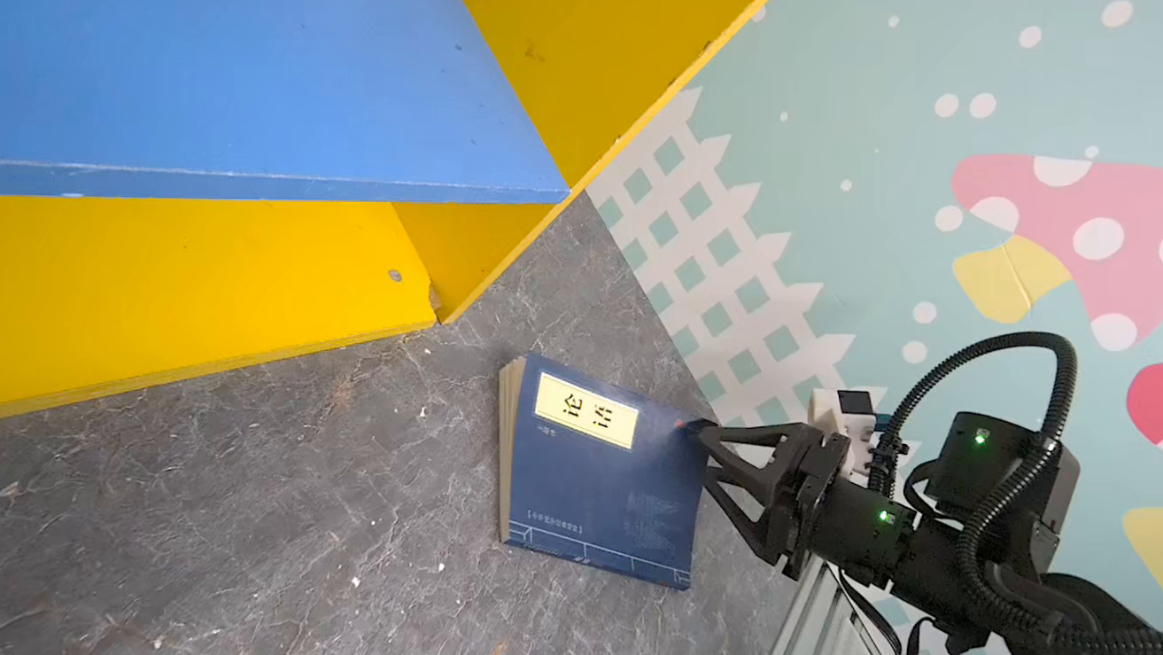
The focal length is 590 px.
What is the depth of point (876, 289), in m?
0.595
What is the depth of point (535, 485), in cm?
41.0
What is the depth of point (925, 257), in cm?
56.6
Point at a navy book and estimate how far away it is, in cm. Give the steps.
Location: (597, 478)
Edge pixels: (573, 561), (619, 388)
Apparent span = √((619 - 573)² + (561 - 388)²) = 179 px
True span ≈ 12.5 cm
Distance = focal length × true span / apparent span = 590 × 12.5 / 179 = 41.2 cm
